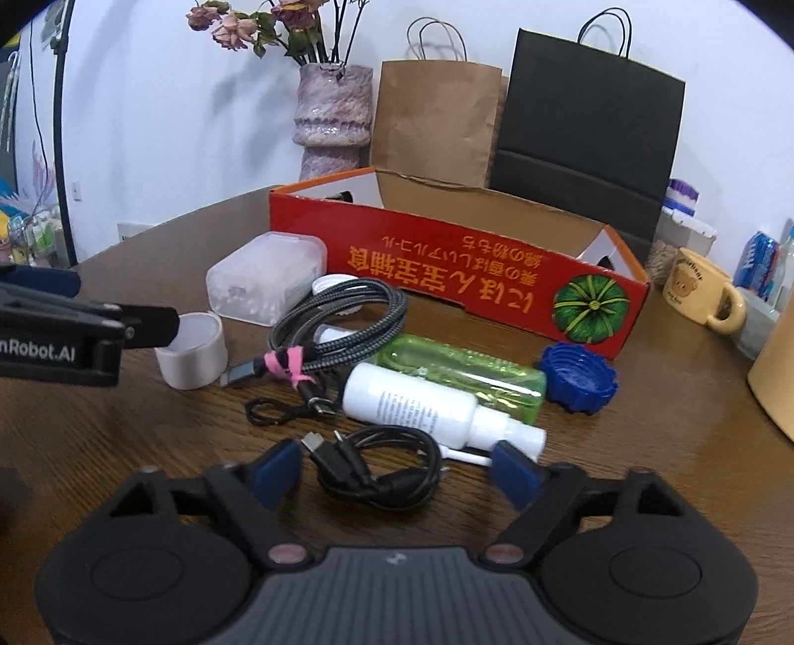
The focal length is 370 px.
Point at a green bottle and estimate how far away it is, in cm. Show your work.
Location: (462, 370)
Opposite edges: (392, 341), (542, 401)
Span in pixels = √((542 - 392)² + (401 - 341)²) = 162 px
Actual span ≈ 8.6 cm
Depth = focal length × actual span / span in pixels = 370 × 8.6 / 162 = 19.6 cm
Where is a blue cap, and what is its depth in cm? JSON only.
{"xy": [578, 370], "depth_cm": 22.1}
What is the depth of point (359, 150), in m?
0.58
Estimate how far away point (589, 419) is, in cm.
21.1
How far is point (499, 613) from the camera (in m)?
0.04
